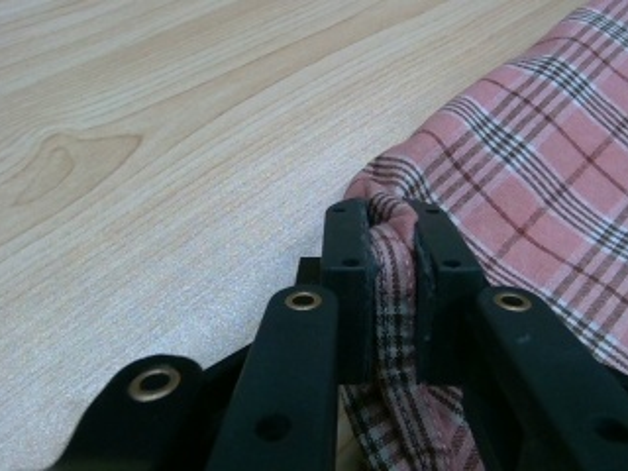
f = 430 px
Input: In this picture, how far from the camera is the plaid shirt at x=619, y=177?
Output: 4.2 in
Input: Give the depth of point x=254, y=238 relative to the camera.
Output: 4.6 in
